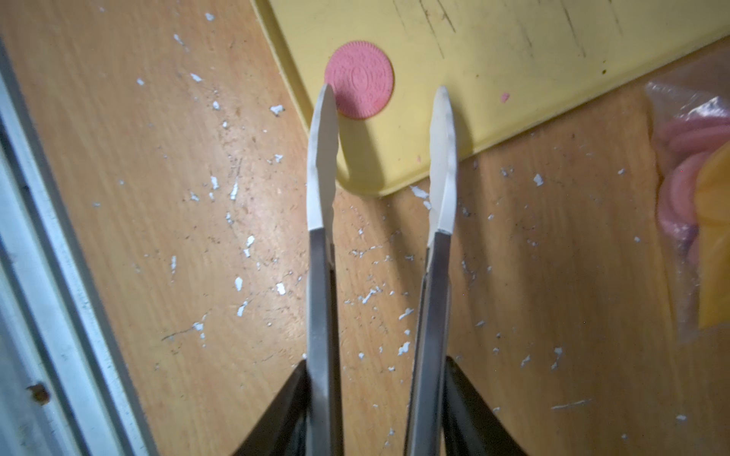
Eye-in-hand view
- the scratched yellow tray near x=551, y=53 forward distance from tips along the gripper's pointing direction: 5.1 inches
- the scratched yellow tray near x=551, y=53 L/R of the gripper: right
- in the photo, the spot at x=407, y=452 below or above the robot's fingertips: below
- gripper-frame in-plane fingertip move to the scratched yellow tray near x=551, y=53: right by 4.5 inches / up by 4.2 inches
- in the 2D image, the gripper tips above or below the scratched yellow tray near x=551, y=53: below
